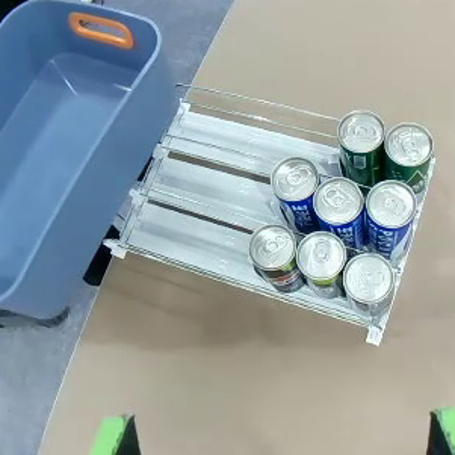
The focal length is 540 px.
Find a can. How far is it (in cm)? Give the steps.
Pixel: (274, 242)
Edge pixels: (253, 264), (296, 255)
Span in the image = √((296 − 253)² + (264 − 255)²) = 44 px
True span ≈ 4.6 cm
Depth = focal length × true span ÷ span in the image = 540 × 4.6 ÷ 44 = 56.5 cm
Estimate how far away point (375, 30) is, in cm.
76.0
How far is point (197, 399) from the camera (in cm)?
66.0
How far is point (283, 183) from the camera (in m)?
0.567
